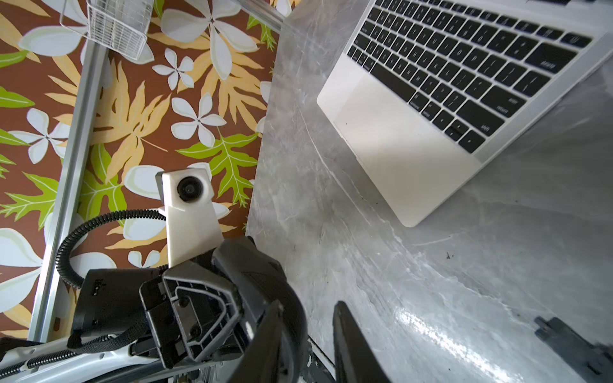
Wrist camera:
measured depth of the spot at pixel (89, 360) - 9.9 inches
the laptop near (397, 149) depth (from camera) - 10.7 inches
the spot at pixel (206, 203) depth value - 7.7 inches
the spot at pixel (271, 35) rearward offset from the spot at pixel (518, 242) - 21.6 inches
the spot at pixel (447, 76) vs the spot at pixel (357, 32) farther - the spot at pixel (357, 32)
straight-line distance the spot at pixel (518, 242) to the laptop near (397, 149) - 5.6 inches
